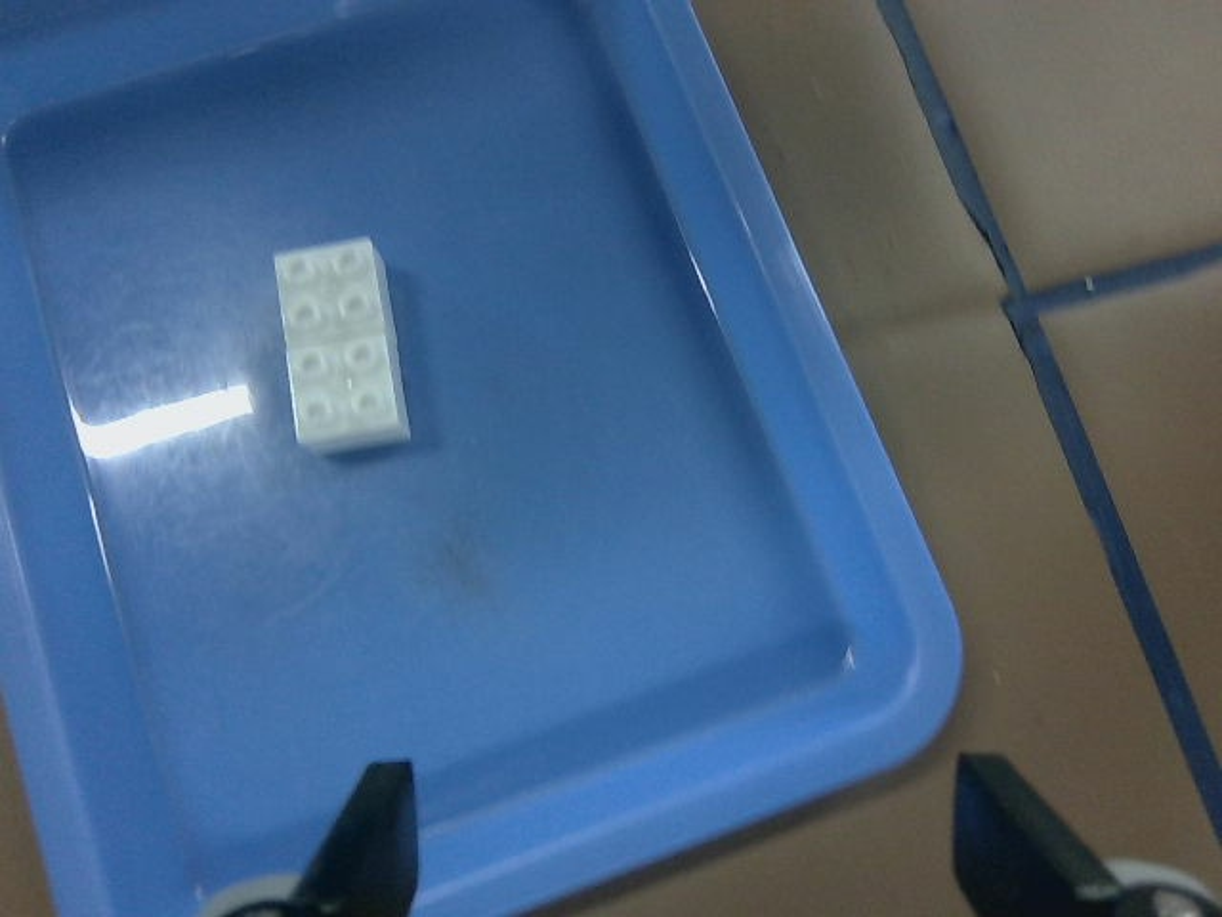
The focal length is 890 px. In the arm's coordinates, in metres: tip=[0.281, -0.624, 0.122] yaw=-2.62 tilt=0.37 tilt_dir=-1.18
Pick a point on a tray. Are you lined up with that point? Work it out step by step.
Tray: pixel (634, 597)
Going straight down, the gripper lands at: (637, 743)
Error right in the image ≈ 0.000 m
Error up in the image ≈ 0.045 m
Image right, in the arm's axes = (cos(yaw), sin(yaw)) = (cos(-2.62), sin(-2.62)) = (-0.867, -0.498)
Image up, in the arm's axes = (-sin(yaw), cos(yaw)) = (0.498, -0.867)
Move = error right · image right + error up · image up = 0.000 · (-0.867, -0.498) + 0.045 · (0.498, -0.867) = (0.022, -0.039) m
New position = tip + move = (0.281, -0.624) + (0.022, -0.039) = (0.303, -0.663) m
Distance to move = √(0.022² + (-0.039)²) = 0.045 m
Lined up (within 0.02 m)? 0.045 ≥ 0.02, so no
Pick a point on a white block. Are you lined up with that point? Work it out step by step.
White block: pixel (346, 381)
Going straight down, the gripper lands at: (637, 743)
Error right in the image ≈ -0.091 m
Error up in the image ≈ 0.113 m
Image right, in the arm's axes = (cos(yaw), sin(yaw)) = (cos(-2.62), sin(-2.62)) = (-0.867, -0.498)
Image up, in the arm's axes = (-sin(yaw), cos(yaw)) = (0.498, -0.867)
Move = error right · image right + error up · image up = -0.091 · (-0.867, -0.498) + 0.113 · (0.498, -0.867) = (0.135, -0.053) m
New position = tip + move = (0.281, -0.624) + (0.135, -0.053) = (0.416, -0.677) m
Distance to move = √(0.135² + (-0.053)²) = 0.145 m
Lined up (within 0.02 m)? 0.145 ≥ 0.02, so no
